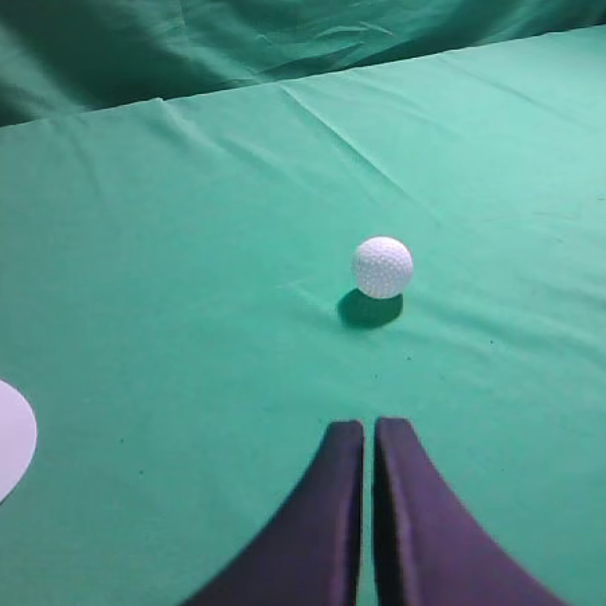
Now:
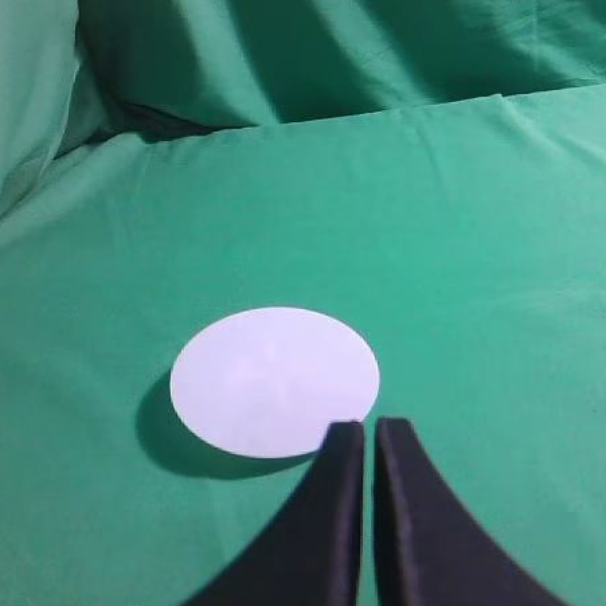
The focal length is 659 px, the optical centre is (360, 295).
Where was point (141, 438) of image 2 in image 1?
out of view
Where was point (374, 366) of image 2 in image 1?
[29, 416]
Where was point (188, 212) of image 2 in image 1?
out of view
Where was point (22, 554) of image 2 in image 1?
out of view
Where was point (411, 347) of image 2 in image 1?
[74, 384]
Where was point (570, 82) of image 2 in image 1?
[230, 83]
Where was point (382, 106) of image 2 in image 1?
[27, 117]
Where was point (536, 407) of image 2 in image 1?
[211, 419]
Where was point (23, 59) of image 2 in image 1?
out of view
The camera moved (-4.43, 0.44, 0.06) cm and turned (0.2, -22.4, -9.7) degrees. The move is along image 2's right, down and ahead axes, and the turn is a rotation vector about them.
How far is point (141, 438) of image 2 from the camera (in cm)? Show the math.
In image 1: out of view, so can't triangulate
Depth by eye ≈ 36.1 cm
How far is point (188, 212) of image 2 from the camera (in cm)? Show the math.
In image 1: out of view, so can't triangulate
Depth by eye ≈ 56.8 cm
